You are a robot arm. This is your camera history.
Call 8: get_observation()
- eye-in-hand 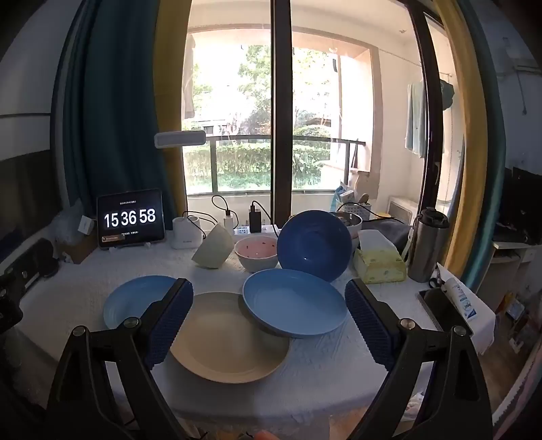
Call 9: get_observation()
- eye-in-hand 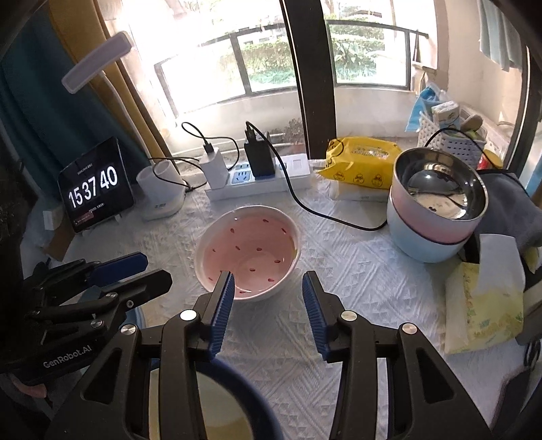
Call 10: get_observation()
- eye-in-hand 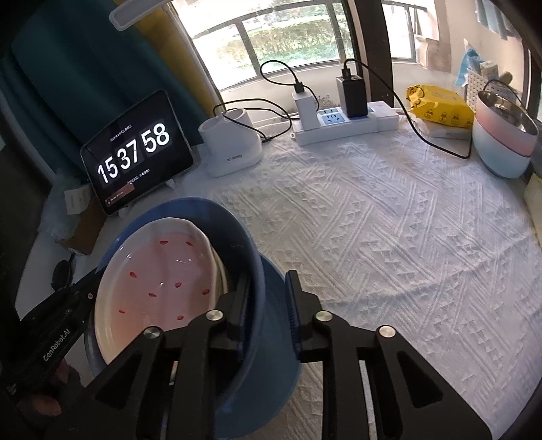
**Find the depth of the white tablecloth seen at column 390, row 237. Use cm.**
18.9 cm

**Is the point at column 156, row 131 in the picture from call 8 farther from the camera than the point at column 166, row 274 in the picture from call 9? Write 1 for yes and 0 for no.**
1

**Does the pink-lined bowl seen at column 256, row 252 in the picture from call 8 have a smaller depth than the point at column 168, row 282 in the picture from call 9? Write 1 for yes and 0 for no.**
0

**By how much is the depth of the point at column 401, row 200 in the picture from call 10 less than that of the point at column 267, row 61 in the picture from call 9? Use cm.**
115.4 cm

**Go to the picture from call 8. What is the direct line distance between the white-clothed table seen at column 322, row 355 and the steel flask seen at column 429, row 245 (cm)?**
33.4 cm

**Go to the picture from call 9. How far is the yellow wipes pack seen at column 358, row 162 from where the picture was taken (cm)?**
26.5 cm

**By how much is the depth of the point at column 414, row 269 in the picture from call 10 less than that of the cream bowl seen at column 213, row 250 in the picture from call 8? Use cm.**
30.4 cm

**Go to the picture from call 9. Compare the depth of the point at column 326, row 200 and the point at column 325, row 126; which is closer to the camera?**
The point at column 326, row 200

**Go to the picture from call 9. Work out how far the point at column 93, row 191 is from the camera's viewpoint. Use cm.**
37.1 cm

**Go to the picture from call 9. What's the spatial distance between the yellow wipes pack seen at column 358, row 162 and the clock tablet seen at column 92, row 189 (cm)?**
56.2 cm

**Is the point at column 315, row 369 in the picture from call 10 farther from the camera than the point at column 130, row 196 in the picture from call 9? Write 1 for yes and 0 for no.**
0

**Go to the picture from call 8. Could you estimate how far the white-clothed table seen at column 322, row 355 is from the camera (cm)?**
26.6 cm

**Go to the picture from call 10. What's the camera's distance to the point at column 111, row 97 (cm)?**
28.7 cm

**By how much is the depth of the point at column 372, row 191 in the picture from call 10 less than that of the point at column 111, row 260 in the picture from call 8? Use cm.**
26.0 cm

